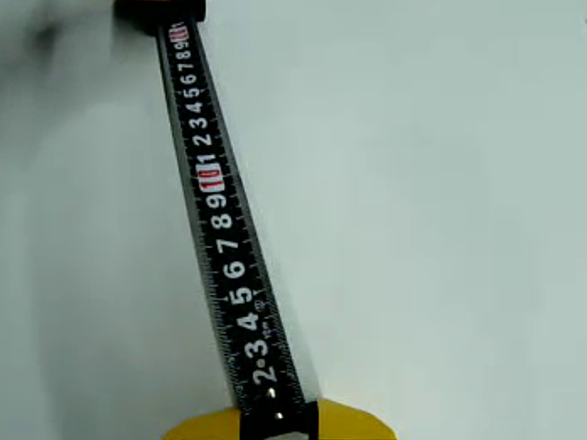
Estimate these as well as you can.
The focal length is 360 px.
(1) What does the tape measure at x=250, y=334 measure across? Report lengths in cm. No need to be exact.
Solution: 2cm
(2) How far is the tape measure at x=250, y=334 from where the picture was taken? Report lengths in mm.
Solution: 113mm
